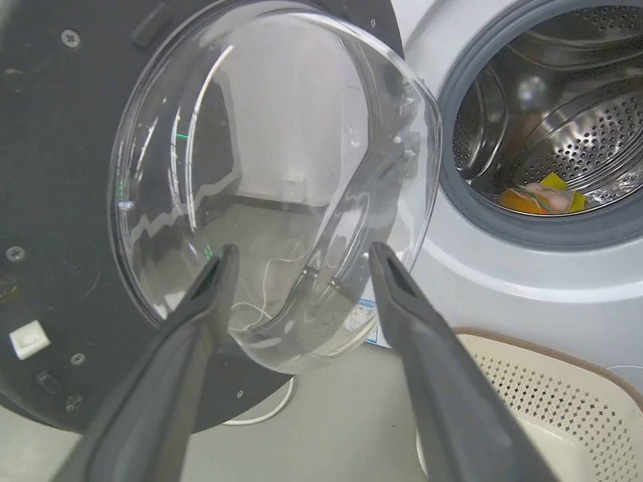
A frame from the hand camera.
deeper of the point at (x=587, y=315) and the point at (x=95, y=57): The point at (x=587, y=315)
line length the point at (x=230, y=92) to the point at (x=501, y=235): 0.461 meters
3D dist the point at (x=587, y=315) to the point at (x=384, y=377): 0.366 meters
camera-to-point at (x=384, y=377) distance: 0.673 meters
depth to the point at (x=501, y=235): 0.506 meters
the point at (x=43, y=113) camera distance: 0.141 meters
